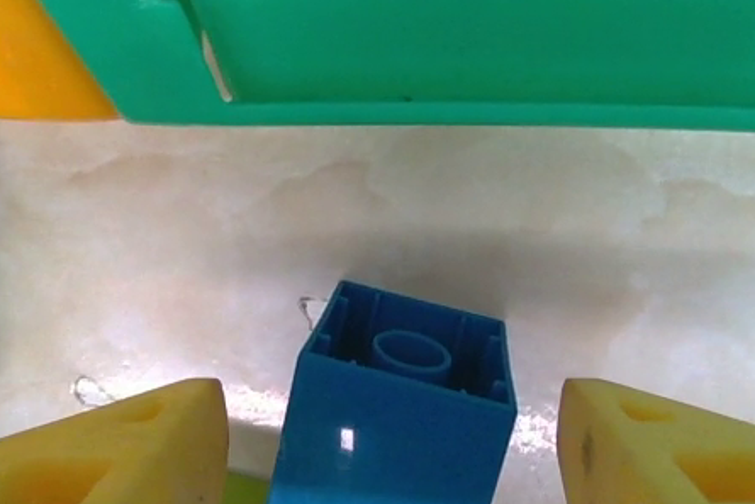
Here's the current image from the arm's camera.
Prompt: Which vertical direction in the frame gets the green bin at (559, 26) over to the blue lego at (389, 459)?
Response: down

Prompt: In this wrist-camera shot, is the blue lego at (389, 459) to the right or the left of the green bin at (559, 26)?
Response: left

